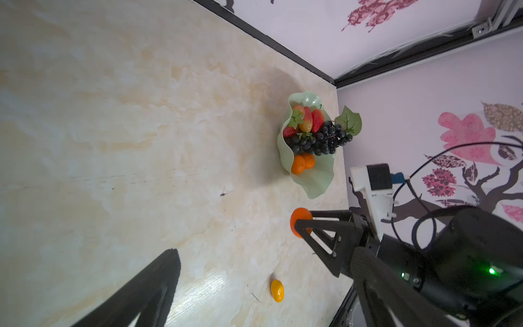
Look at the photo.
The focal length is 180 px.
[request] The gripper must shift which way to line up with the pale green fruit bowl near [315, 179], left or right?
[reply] Right
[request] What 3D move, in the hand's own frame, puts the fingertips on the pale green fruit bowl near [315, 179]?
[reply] Right 5 inches, then down 6 inches, then forward 12 inches
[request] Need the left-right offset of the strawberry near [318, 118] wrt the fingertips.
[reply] Right 5 inches
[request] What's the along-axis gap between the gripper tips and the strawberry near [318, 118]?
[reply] 14 inches
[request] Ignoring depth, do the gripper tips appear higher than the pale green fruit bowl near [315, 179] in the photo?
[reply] No
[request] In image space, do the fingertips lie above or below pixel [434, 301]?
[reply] Above
